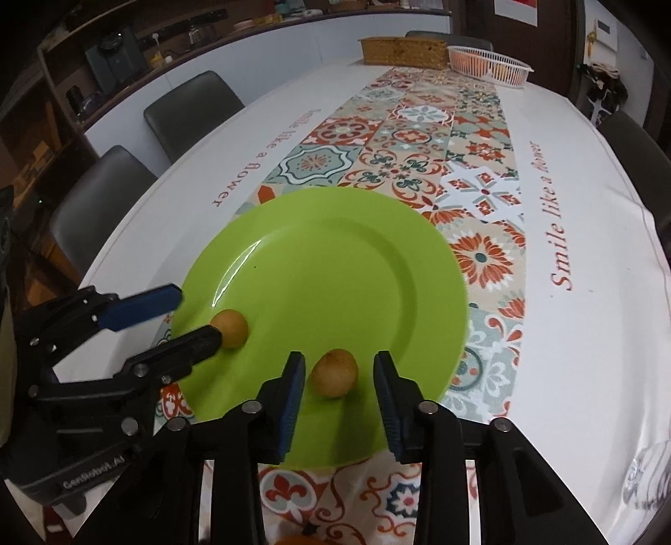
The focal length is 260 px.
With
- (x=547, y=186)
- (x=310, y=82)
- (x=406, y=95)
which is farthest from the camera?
(x=310, y=82)

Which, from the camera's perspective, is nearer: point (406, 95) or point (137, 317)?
point (137, 317)

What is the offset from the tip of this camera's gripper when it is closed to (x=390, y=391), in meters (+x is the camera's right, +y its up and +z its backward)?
(0.017, 0.000, 0.043)

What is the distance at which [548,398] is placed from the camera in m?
0.120

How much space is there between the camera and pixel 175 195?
326 mm

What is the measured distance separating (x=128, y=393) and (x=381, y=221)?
0.195 metres

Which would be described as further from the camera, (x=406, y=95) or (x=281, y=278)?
(x=406, y=95)

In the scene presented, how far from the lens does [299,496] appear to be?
4.76 inches

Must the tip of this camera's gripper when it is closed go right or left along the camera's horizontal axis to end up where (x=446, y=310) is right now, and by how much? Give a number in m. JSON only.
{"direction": "right", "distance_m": 0.064}

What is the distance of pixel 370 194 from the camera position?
8.15 inches

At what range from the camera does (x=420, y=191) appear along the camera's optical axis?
0.754 ft

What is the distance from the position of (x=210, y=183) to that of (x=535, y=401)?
1.415 feet

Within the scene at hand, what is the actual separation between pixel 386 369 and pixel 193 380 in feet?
0.447

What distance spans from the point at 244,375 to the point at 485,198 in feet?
0.861

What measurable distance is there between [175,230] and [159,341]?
154mm

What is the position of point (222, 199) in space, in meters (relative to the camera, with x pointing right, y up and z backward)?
(-0.146, 0.111, -0.285)

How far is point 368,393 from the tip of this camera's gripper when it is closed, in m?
0.030

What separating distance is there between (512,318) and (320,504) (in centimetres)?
17.8

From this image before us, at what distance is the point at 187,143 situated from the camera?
707mm

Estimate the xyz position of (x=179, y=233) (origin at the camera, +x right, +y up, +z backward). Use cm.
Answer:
(-19.7, 6.8, -27.0)

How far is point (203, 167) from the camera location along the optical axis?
0.355m

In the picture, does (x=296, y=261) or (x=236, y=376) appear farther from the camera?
(x=296, y=261)

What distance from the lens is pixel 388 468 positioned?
0.124 m

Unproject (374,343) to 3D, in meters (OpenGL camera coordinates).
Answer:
(0.022, -0.034, -0.160)

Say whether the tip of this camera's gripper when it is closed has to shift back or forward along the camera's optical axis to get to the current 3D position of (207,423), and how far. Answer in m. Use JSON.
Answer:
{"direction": "back", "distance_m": 0.063}

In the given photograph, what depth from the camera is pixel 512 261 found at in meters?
0.177

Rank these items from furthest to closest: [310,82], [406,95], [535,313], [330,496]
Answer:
1. [310,82]
2. [406,95]
3. [535,313]
4. [330,496]
